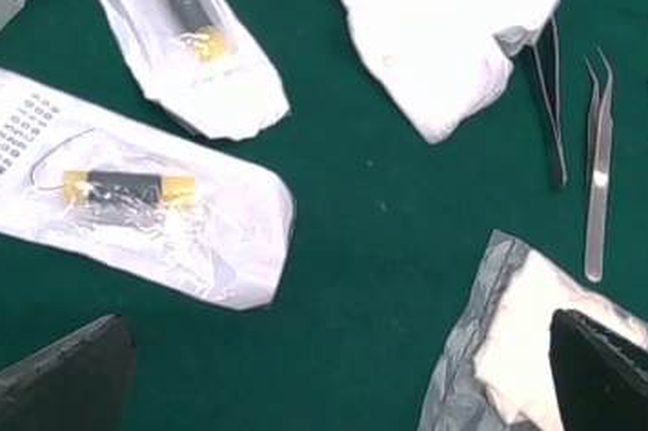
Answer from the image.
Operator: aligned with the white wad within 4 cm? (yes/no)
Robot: no
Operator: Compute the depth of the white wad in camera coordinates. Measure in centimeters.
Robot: 31.0 cm
